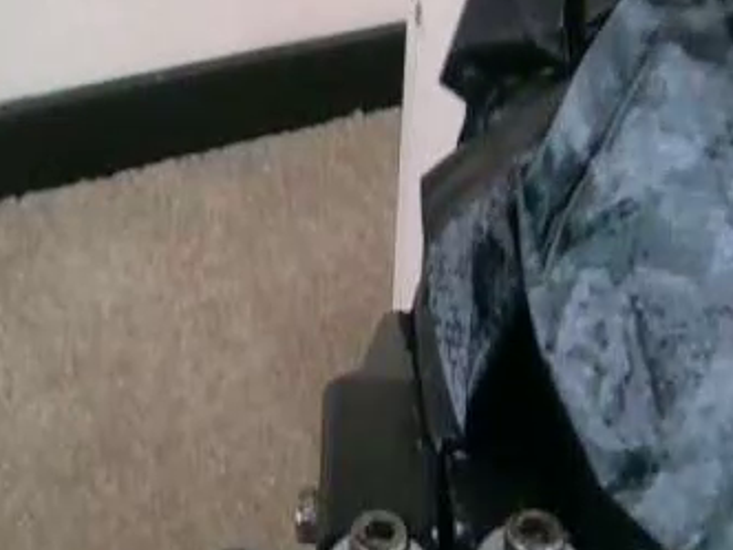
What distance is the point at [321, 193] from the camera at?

The point at [321, 193] sits about 52 centimeters away.

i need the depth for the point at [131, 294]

Roughly 45 centimeters from the viewpoint.

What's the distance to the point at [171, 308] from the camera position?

That's 44 centimeters.

